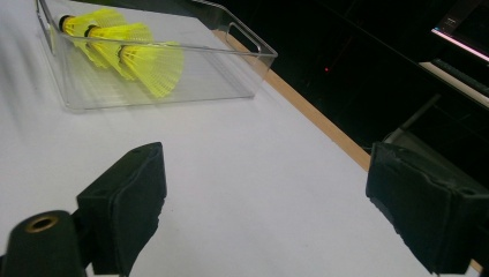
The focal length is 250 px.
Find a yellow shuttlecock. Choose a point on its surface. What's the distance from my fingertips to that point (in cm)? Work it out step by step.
Where the fingertips would meet: pixel (263, 153), depth ~ 11.2 cm
Yellow shuttlecock: pixel (153, 61), depth ~ 24.9 cm
Forward = object depth - fingertip depth = 24.9 - 11.2 = 13.7 cm
Right of the fingertips ~ -9.8 cm
Down from the fingertips ~ -8.3 cm
Distance = sqrt(forward**2 + right**2 + down**2) = sqrt(13.7**2 + (-9.8)**2 + (-8.3)**2) = 18.8 cm
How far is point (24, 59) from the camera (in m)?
0.26
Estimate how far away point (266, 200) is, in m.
0.26
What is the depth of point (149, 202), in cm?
7.8
